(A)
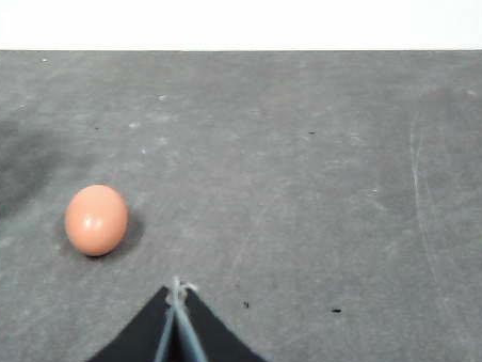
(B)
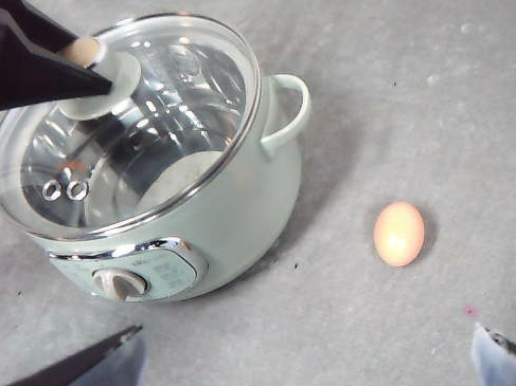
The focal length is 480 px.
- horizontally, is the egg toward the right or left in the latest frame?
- right
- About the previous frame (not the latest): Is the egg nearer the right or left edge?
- left
